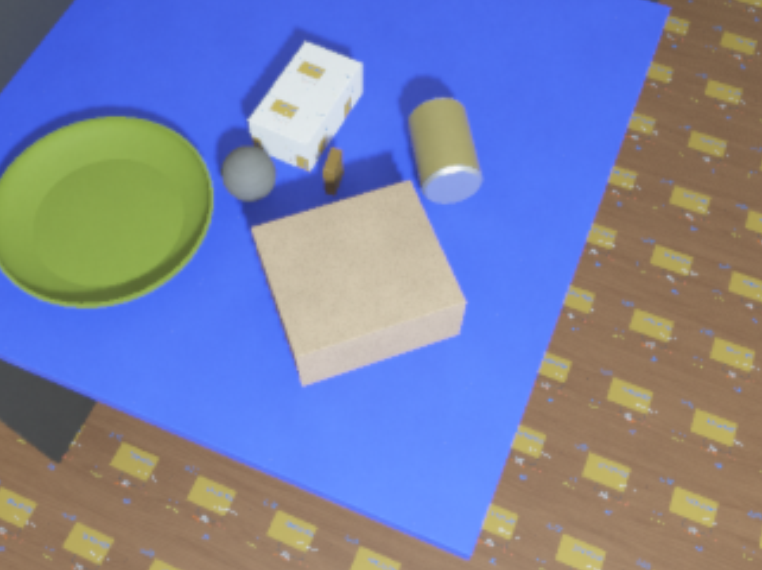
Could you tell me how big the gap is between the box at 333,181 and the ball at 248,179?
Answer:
58 millimetres
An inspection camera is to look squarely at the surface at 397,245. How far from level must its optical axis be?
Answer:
90°
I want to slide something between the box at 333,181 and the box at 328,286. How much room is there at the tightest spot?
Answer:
62 millimetres
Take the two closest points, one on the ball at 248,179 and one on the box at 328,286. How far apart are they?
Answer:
74 millimetres
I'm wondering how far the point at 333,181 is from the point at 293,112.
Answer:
101 millimetres
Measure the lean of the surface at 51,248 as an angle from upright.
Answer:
89°
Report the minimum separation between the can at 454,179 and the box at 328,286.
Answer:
25 millimetres
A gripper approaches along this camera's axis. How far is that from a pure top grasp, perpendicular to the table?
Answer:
28°
